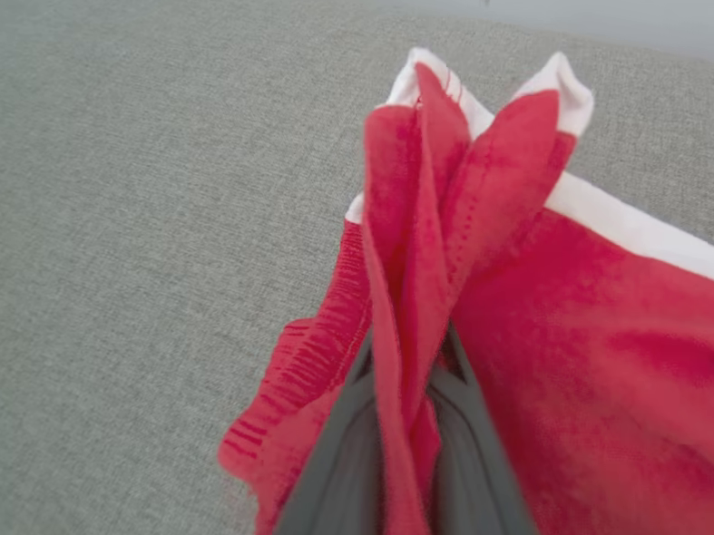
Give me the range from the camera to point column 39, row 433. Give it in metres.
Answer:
About 0.17 m.
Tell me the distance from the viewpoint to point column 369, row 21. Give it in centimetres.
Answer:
About 23 cm.
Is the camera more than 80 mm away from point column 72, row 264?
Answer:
Yes.
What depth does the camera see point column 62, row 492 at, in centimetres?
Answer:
It's about 16 cm away.
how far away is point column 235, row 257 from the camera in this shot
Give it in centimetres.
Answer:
I'd say 18 cm.
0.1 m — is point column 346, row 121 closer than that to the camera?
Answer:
No.
